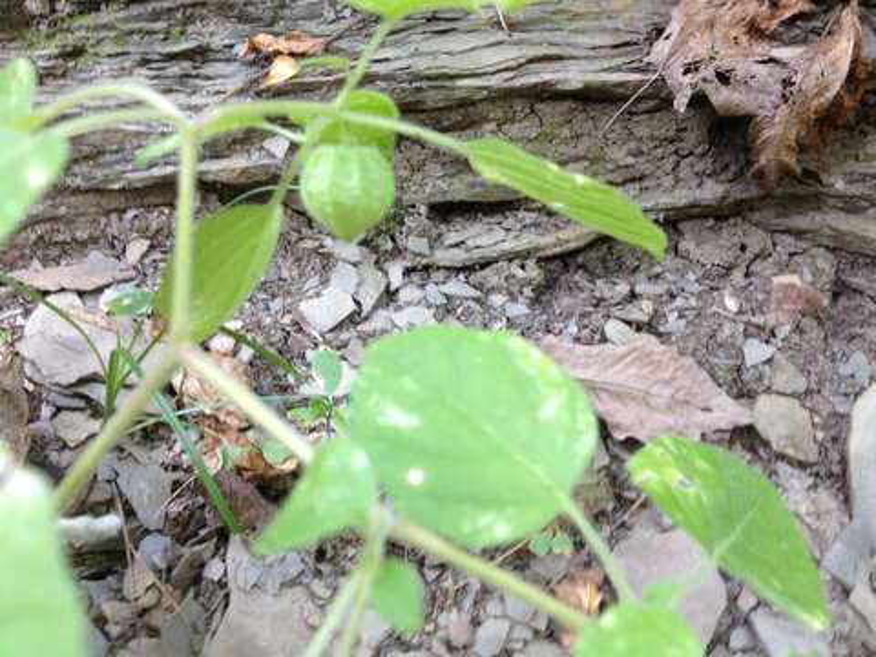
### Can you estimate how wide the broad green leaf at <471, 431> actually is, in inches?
~1.9 inches.

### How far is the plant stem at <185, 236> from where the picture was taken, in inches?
~12.0 inches.

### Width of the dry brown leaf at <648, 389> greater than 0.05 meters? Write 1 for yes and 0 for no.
0

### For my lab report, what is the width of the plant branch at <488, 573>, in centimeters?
~0.3 centimeters.

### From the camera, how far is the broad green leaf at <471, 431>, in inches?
~11.5 inches.

